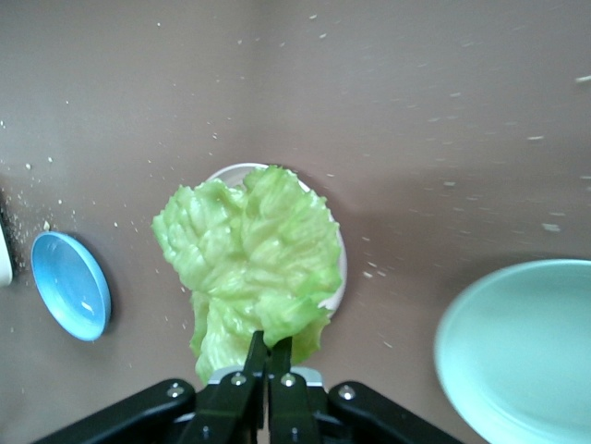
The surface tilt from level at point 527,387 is 1°.
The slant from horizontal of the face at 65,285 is 6°.
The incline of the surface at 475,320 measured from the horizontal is 29°.
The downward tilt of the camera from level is 57°.
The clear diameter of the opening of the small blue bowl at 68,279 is 17.8 cm.
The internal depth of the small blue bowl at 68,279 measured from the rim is 2.0 cm.
